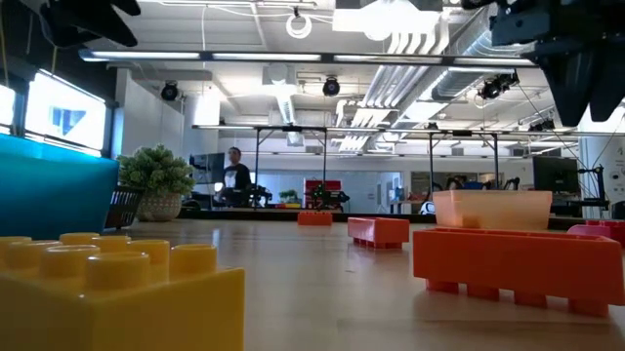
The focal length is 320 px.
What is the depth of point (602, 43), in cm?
24.7
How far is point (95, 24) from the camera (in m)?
0.31
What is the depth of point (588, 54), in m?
0.26
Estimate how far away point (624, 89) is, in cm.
29.1
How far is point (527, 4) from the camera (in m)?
0.30
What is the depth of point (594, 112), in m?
0.31
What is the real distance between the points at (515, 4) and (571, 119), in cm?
12.2
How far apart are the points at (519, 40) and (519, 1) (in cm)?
8.6
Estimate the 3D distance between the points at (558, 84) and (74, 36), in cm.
50.3
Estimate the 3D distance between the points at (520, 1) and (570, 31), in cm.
9.9
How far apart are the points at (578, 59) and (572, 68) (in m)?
0.009
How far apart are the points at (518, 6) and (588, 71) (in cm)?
9.4
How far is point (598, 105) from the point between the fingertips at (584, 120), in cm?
2.2
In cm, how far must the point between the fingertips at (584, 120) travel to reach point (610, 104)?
2.4
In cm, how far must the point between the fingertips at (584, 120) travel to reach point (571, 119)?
2.5
